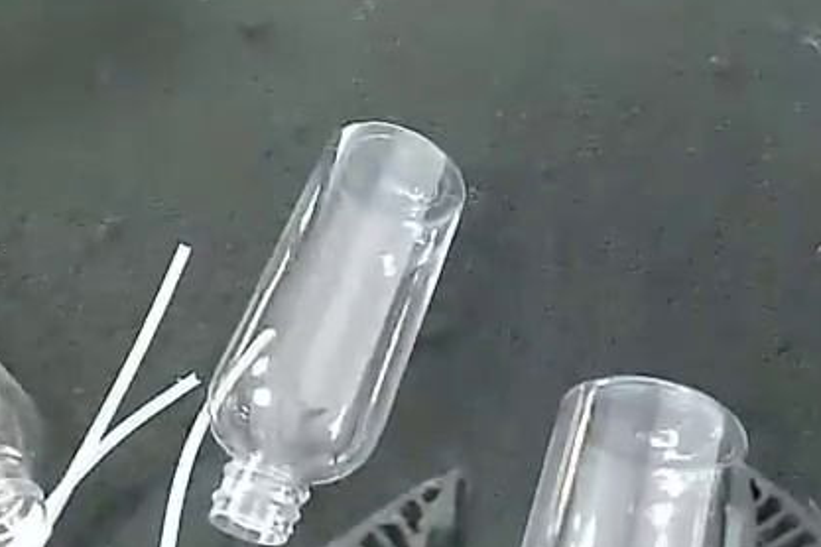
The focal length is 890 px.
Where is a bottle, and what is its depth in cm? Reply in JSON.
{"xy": [306, 382], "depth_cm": 20.2}
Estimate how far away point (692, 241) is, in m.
0.24
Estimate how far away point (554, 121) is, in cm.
27.1
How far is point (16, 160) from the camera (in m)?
0.30
